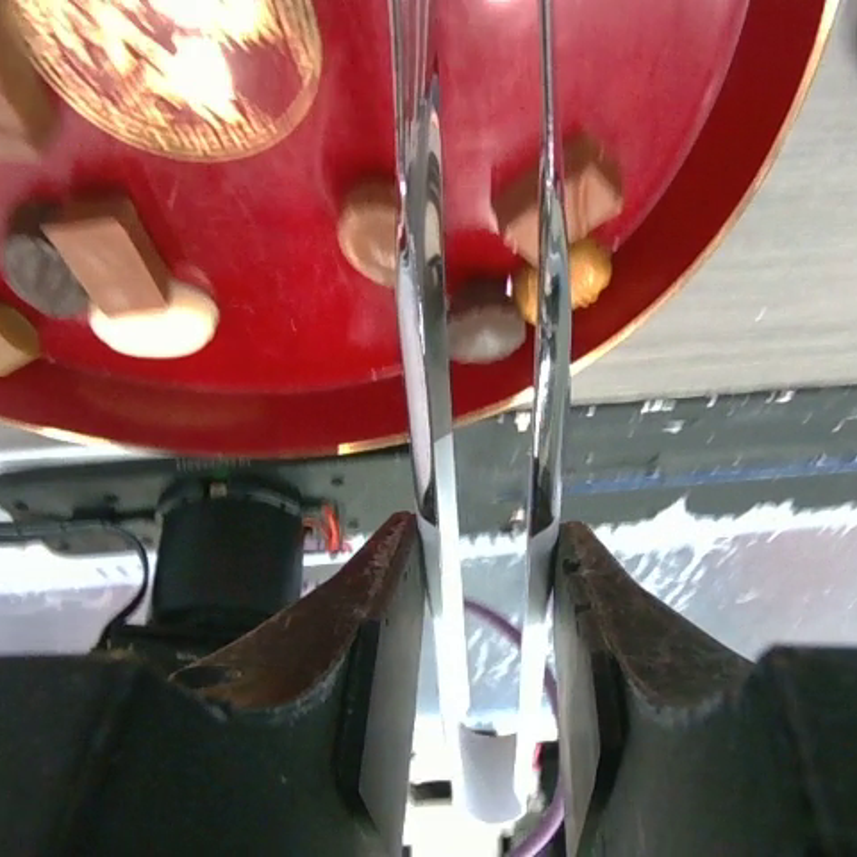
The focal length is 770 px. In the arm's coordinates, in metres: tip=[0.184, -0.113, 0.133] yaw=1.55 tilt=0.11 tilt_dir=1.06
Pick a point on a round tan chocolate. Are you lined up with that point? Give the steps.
Round tan chocolate: at (366, 215)
Where the gripper would land: (446, 164)
Offset right in the picture ~ -0.023 m
Offset up in the picture ~ -0.003 m
Picture right, in the arm's axes = (cos(yaw), sin(yaw)) = (cos(1.55), sin(1.55)) = (0.021, 1.000)
Picture up, in the arm's axes = (-sin(yaw), cos(yaw)) = (-1.000, 0.021)
Move = offset right * picture right + offset up * picture up = -0.023 * (0.021, 1.000) + (-0.003) * (-1.000, 0.021) = (0.003, -0.023) m
Goal = tip + move = (0.184, -0.113) + (0.003, -0.023) = (0.187, -0.136) m
Length of the move = sqrt(0.003**2 + (-0.023)**2) = 0.023 m
Lined up (within 0.02 m)? 0.023 >= 0.02, so no
